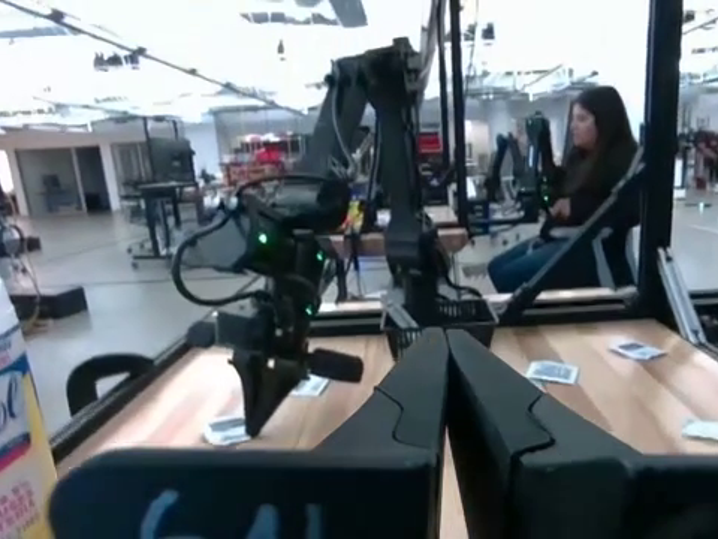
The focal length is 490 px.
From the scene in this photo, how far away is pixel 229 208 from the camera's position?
460 mm

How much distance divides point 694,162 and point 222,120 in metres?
4.27

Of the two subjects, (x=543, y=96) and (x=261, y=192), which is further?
(x=543, y=96)

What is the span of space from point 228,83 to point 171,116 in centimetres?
62.9

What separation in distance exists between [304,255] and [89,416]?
0.970ft

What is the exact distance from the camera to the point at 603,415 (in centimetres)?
47.0

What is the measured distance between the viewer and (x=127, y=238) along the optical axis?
4922mm

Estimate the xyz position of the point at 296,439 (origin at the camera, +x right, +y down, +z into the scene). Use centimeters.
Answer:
(-6.1, 16.9, 48.9)

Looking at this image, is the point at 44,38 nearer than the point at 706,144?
No

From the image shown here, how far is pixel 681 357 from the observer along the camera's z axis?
57.2 centimetres

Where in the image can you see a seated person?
(588,165)

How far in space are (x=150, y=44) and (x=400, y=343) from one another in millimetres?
4543

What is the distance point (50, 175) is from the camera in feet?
16.46

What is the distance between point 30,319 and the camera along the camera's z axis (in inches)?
123.10

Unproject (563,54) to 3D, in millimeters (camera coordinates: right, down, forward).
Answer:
(1651, -1738, 3767)

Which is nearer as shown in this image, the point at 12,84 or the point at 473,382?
the point at 473,382

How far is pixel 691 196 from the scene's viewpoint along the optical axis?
4.51 metres

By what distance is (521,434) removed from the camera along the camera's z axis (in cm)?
6.0
